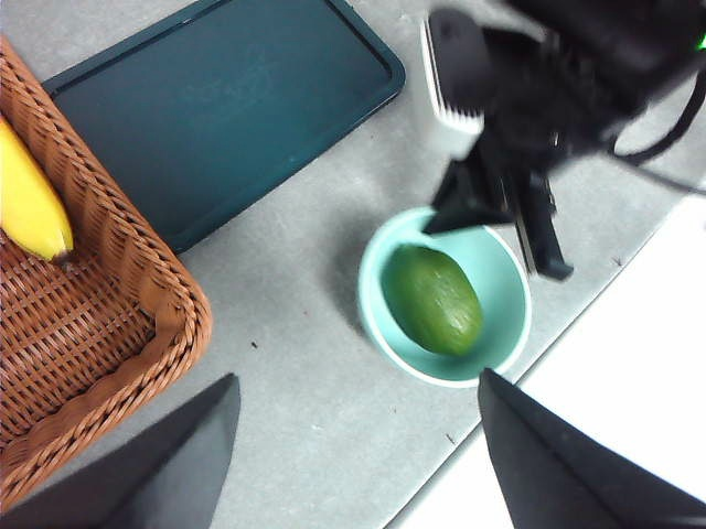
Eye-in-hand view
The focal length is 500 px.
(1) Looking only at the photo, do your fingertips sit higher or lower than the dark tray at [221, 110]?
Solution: lower
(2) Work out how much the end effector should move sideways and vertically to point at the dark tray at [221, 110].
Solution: 11.3 cm left, 4.6 cm up
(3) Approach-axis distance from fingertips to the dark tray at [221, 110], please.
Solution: about 31.5 cm
